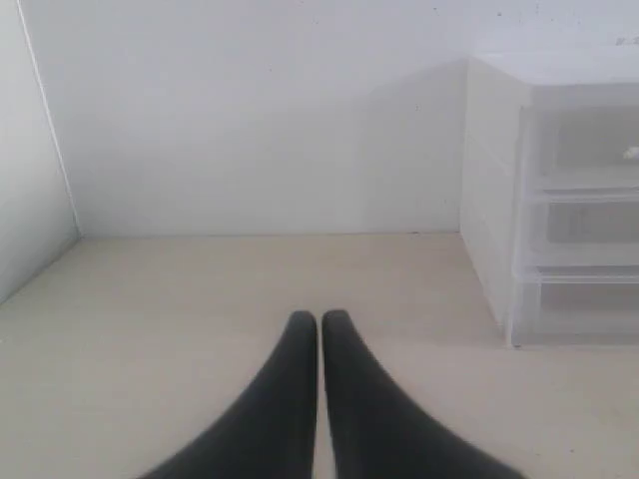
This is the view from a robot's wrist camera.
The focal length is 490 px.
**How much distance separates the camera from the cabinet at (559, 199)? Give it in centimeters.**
Roughly 41.0cm.

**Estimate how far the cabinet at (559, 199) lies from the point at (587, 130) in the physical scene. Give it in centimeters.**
Roughly 5.8cm.

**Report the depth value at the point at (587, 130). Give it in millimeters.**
Roughly 389mm.

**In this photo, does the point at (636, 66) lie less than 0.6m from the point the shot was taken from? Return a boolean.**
True

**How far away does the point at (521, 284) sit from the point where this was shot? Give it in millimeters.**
Roughly 434mm.

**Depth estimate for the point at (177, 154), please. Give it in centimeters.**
Roughly 68.5cm.

